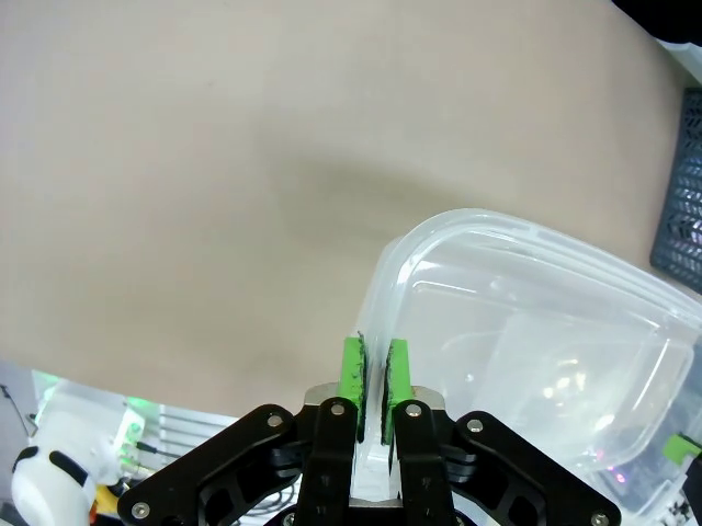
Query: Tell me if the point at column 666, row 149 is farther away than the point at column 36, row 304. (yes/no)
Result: Yes
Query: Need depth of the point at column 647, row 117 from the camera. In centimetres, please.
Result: 38.3
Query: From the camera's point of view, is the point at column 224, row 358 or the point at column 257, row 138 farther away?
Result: point at column 224, row 358
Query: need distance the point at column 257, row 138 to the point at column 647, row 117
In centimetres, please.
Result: 47.4
